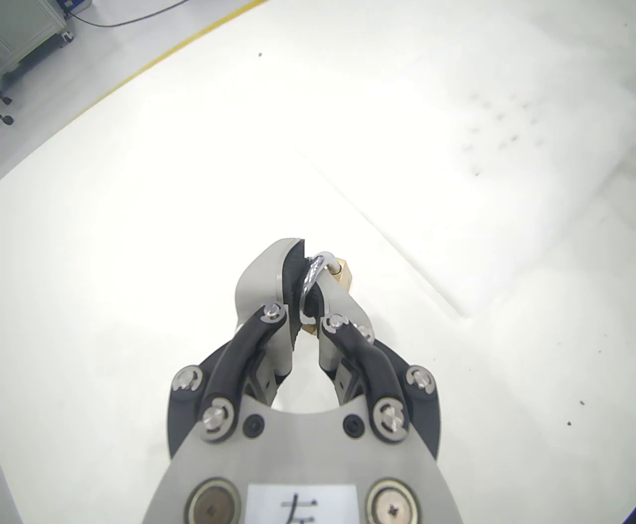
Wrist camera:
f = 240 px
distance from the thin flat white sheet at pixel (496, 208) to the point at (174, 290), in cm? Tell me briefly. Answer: It comes to 26.2 centimetres.
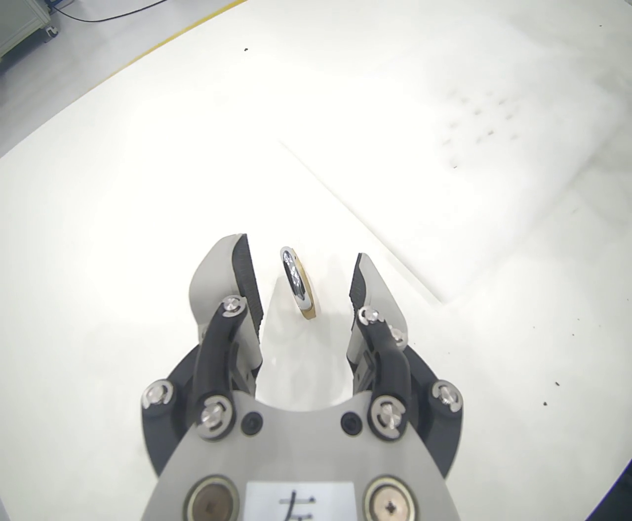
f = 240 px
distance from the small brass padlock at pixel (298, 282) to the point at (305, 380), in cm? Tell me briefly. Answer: It comes to 8.0 centimetres.
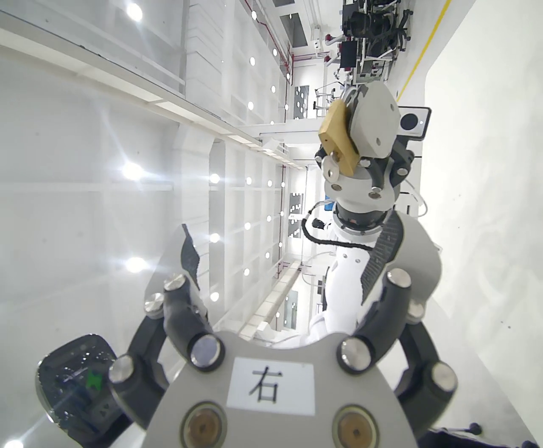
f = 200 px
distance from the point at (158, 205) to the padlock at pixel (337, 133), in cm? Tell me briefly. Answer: It comes to 409.2 centimetres.
